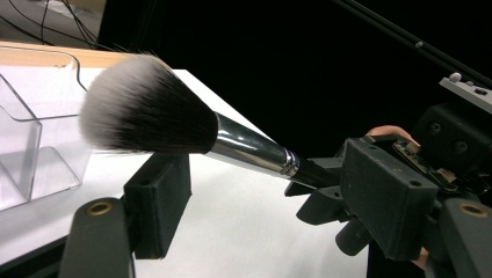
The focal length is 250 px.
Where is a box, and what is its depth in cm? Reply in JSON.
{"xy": [45, 150], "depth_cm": 17.4}
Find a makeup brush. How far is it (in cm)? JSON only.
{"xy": [145, 115], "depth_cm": 5.6}
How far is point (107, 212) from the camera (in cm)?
6.3
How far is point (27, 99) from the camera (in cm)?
20.1
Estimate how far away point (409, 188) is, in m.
0.065
